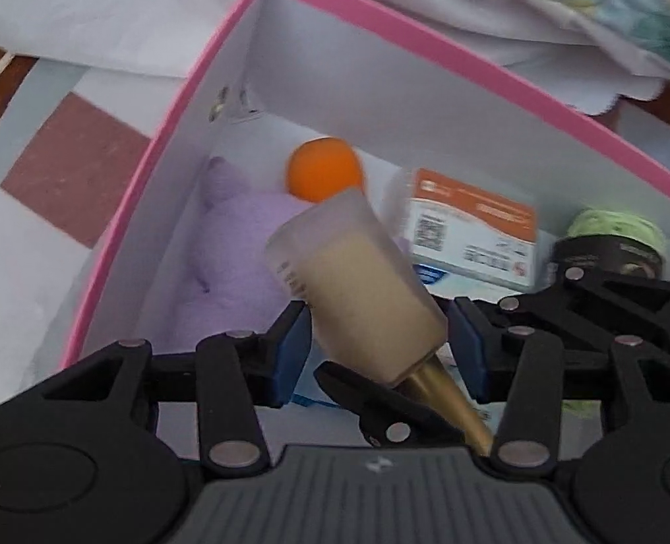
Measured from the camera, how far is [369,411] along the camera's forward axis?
146mm

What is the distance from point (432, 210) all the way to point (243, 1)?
14.0cm

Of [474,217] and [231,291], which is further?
[474,217]

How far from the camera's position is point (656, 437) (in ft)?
0.196

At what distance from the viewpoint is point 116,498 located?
56 mm

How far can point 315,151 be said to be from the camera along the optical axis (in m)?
0.233

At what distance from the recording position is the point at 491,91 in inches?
7.74

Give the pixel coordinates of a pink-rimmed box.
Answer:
[497, 66]

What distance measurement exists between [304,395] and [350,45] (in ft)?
0.532

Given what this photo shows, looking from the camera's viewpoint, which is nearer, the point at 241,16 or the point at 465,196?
the point at 241,16

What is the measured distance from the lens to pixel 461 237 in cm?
24.9

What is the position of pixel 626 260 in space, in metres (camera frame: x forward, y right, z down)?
(0.231, 0.155, -0.002)

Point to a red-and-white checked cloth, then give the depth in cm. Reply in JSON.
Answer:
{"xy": [62, 173], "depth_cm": 22.6}

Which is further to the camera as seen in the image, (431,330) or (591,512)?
(431,330)

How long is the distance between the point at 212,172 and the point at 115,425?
0.187m

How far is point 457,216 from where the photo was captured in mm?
251

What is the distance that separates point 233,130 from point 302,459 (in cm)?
22.1

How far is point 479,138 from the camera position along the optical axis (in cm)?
23.1

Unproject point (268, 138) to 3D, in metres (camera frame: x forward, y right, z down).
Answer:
(0.261, -0.037, -0.072)
